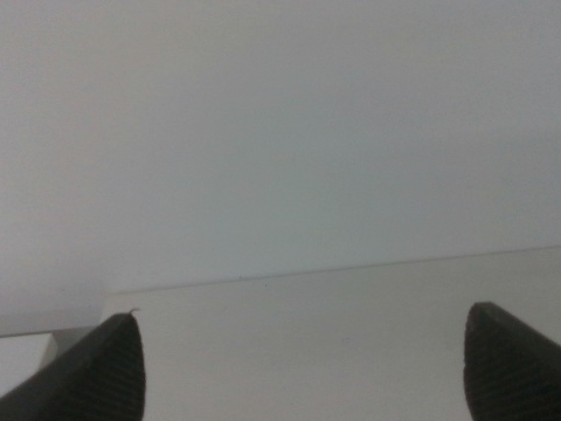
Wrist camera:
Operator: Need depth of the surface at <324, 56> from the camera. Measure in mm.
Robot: 559 millimetres.
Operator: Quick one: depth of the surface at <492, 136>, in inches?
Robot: 24.0 inches.
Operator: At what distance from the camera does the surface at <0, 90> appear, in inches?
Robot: 22.0 inches.
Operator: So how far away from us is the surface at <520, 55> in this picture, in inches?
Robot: 22.4 inches.
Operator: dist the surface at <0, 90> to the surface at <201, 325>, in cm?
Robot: 33.5 centimetres.
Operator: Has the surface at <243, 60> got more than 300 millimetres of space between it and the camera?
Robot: Yes.
